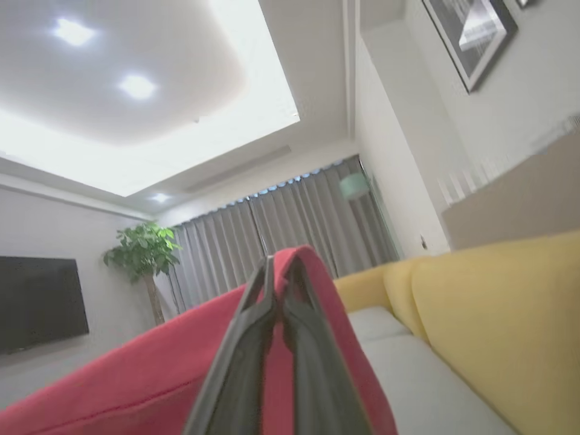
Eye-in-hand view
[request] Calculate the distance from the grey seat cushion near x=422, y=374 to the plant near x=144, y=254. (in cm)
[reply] Roughly 306 cm.
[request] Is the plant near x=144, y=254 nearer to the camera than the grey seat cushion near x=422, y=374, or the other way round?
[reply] The grey seat cushion.
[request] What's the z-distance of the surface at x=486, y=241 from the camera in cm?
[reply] Roughly 125 cm.
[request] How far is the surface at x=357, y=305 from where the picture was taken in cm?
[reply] Roughly 271 cm.
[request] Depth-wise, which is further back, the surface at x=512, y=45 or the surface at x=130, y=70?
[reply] The surface at x=130, y=70.
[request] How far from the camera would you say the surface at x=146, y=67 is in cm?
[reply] Roughly 213 cm.
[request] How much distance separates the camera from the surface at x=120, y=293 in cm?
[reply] Roughly 310 cm.
